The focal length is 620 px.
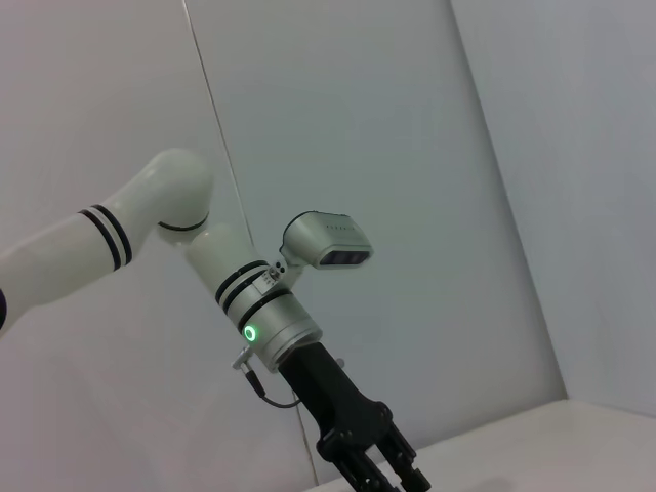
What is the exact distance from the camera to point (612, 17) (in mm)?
607

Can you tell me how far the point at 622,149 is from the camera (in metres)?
0.63

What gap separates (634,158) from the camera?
620mm

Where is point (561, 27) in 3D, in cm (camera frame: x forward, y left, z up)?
(67.7, -24.4, 23.8)

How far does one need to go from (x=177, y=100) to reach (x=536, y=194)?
48.1cm

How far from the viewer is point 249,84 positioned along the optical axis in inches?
32.84

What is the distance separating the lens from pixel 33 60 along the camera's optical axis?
0.77m

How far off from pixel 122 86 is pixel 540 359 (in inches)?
27.21

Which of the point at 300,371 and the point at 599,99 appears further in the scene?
the point at 599,99

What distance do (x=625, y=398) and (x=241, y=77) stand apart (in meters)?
0.63

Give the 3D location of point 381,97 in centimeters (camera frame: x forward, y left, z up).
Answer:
(88.0, -6.7, 21.2)

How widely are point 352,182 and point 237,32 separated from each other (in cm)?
25.2

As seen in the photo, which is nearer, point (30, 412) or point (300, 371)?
point (300, 371)

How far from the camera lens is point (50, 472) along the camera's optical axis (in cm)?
75.7

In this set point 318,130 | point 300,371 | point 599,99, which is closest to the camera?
point 300,371

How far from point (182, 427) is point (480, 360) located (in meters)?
0.43

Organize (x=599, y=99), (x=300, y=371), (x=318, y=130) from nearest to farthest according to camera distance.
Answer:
(x=300, y=371) → (x=599, y=99) → (x=318, y=130)

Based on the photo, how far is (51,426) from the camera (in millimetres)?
759

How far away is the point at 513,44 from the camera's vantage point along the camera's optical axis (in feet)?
2.54

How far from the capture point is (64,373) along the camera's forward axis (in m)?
0.77

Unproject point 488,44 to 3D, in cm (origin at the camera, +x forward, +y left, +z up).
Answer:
(83.1, -20.4, 27.0)

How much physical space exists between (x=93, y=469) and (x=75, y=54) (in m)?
0.51
